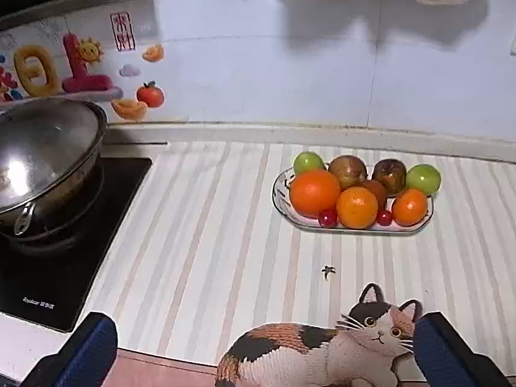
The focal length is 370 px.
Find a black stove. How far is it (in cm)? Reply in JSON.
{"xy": [43, 287], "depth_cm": 52.9}
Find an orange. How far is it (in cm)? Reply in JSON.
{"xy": [315, 191], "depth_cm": 55.8}
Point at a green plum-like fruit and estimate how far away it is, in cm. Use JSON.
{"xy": [423, 177], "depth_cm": 57.2}
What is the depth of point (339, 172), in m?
0.60
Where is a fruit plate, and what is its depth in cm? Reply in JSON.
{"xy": [282, 202], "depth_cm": 61.4}
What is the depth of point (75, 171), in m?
0.50
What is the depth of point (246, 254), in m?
0.57
